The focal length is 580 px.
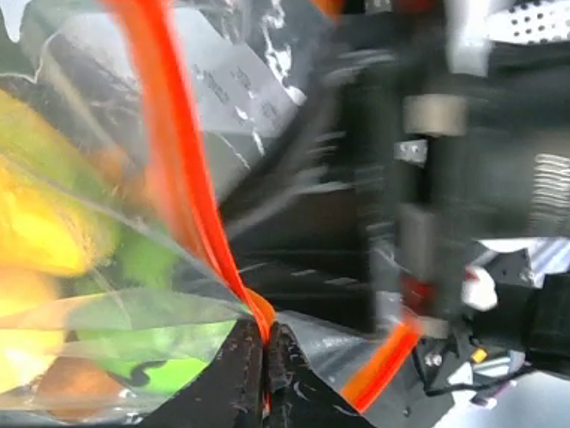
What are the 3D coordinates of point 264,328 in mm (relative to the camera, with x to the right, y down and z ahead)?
(-5, 27, 133)

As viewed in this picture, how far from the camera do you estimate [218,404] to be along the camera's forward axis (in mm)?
87

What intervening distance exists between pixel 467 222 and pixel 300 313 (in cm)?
6.6

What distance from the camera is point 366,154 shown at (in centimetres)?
15.5

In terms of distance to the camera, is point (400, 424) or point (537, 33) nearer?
point (400, 424)

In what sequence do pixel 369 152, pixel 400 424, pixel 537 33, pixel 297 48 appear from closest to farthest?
pixel 369 152 → pixel 297 48 → pixel 400 424 → pixel 537 33

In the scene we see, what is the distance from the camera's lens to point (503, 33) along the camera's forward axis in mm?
596

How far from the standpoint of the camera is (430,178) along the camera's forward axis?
0.516 feet

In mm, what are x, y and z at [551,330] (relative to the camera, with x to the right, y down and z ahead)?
(219, 96, 474)

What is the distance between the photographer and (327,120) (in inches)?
6.06

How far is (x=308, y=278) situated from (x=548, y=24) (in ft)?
1.613

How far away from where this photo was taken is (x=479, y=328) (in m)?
0.546

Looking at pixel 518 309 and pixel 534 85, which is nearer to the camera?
pixel 534 85

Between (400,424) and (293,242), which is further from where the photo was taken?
(400,424)

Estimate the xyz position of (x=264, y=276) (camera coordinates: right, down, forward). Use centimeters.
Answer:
(-0.7, 2.1, 19.2)

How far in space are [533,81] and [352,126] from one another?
0.162 ft

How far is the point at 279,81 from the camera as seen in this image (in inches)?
16.74

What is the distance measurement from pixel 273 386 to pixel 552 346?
17.35 inches

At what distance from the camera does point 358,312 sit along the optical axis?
18.8cm

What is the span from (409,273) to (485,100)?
5.2 cm

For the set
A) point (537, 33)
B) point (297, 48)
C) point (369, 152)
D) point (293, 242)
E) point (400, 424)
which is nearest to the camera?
point (369, 152)

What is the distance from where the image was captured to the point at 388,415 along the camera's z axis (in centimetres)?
50.1

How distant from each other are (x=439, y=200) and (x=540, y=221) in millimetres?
30
